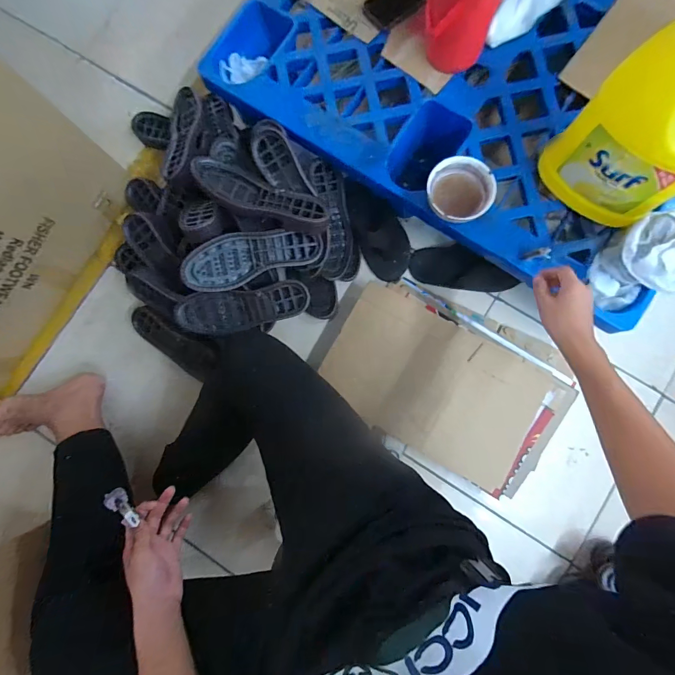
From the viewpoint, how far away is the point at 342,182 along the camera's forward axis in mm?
767

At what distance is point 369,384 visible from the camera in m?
0.734

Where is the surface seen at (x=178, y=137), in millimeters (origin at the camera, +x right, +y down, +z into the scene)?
(-332, -418, 747)

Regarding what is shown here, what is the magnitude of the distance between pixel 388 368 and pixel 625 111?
20.81 inches

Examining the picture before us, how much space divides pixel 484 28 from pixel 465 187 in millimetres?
286

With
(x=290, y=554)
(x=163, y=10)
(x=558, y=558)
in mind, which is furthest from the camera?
(x=163, y=10)

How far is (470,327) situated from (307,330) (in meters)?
0.368

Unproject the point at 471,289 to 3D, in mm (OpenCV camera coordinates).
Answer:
(298, -107, 793)

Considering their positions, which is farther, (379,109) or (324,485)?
(379,109)

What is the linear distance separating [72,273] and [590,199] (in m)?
1.034

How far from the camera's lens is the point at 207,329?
0.709 metres

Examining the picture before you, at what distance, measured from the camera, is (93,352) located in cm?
83.9

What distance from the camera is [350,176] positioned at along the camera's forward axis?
754 mm

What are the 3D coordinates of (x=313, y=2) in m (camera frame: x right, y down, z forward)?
(-0.051, -0.702, 0.748)

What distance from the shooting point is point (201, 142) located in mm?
733

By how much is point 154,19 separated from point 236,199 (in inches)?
39.82

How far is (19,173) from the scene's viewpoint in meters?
0.596

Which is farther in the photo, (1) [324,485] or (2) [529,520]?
(2) [529,520]

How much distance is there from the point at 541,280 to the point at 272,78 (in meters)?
0.648

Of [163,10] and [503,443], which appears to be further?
[163,10]

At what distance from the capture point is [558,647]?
205 mm

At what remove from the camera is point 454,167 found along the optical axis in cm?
64.9

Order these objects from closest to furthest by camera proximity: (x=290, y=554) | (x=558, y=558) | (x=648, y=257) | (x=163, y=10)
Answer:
(x=290, y=554) < (x=648, y=257) < (x=558, y=558) < (x=163, y=10)
